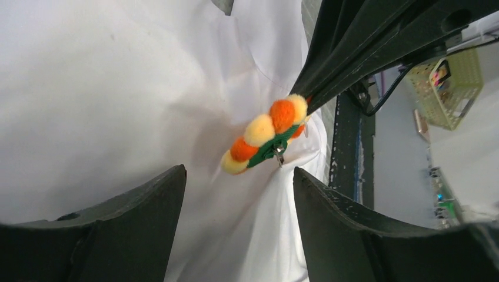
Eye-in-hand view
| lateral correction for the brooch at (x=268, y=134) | Right |
